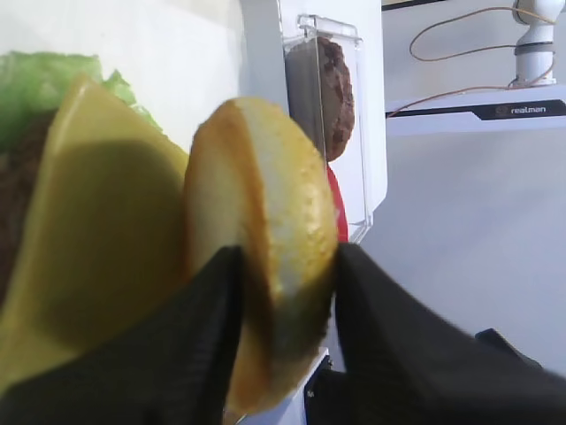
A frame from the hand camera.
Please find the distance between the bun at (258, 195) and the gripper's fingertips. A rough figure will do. 0.03 m
